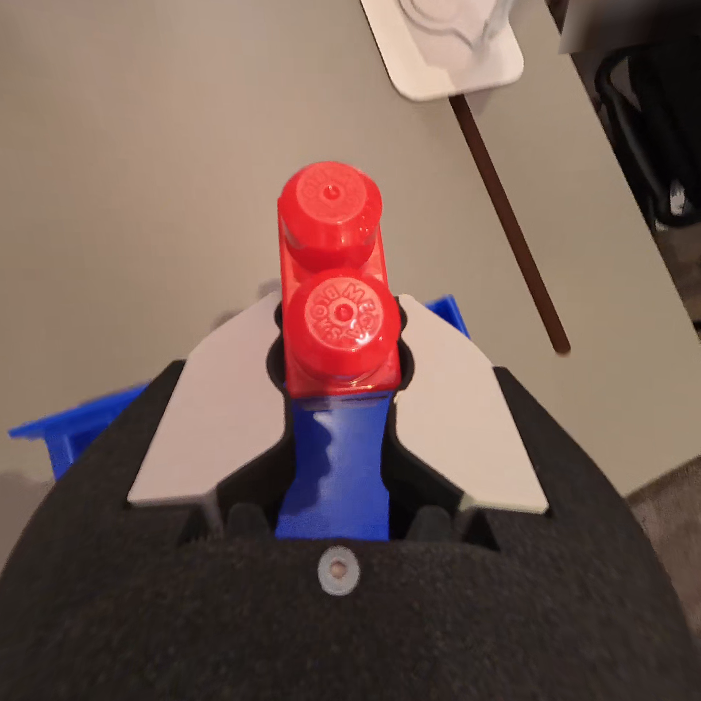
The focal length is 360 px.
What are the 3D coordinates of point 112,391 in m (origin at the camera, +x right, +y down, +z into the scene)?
(-0.199, 0.033, 0.297)

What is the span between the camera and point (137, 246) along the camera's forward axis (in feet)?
1.01

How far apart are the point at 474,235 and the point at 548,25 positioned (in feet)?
0.97

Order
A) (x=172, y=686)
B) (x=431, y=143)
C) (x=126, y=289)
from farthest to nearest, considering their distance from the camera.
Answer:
(x=431, y=143)
(x=126, y=289)
(x=172, y=686)

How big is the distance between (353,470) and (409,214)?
0.26m

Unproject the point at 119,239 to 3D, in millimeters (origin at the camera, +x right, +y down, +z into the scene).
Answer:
(-205, -99, 304)

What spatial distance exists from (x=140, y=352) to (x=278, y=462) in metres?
0.28

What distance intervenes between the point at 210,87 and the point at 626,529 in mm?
432

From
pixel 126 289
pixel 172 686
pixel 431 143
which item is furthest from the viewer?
pixel 431 143

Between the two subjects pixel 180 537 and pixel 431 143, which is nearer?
pixel 180 537

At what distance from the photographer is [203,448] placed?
0.07 m

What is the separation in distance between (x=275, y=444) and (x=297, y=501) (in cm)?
27.1

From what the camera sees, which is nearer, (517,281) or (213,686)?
(213,686)

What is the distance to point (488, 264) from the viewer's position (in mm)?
371

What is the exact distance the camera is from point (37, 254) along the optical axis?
29.1 cm

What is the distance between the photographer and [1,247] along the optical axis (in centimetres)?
28.6

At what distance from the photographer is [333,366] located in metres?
0.08

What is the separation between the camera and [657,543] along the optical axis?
1231 millimetres

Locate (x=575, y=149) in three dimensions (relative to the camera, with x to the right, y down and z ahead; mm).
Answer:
(259, -233, 402)

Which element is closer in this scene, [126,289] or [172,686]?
[172,686]

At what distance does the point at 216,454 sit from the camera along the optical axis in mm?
70

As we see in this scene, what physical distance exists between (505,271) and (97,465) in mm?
387

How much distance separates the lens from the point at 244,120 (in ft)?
1.09
